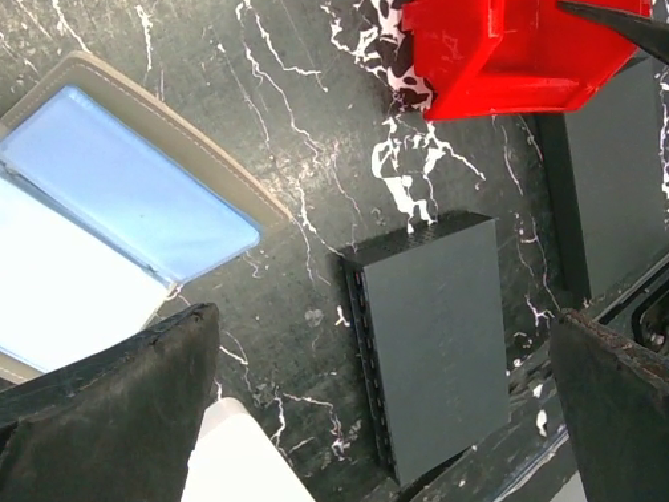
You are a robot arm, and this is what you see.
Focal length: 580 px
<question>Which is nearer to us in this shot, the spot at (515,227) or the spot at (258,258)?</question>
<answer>spot at (258,258)</answer>
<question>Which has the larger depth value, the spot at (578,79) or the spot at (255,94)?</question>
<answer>spot at (578,79)</answer>
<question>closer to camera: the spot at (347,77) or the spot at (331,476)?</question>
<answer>spot at (347,77)</answer>
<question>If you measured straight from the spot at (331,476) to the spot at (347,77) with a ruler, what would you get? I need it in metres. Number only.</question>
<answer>0.249</answer>
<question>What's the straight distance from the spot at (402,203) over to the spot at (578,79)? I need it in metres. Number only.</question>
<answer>0.134</answer>
